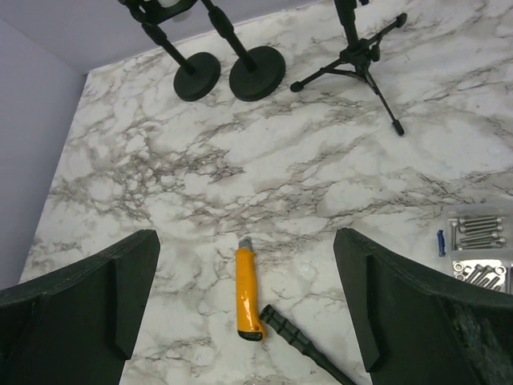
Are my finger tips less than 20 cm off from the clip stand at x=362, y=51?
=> No
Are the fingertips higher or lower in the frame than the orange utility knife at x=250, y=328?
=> Higher
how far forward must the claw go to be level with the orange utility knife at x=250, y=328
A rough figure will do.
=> Approximately 5 cm
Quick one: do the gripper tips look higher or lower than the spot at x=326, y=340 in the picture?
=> Higher
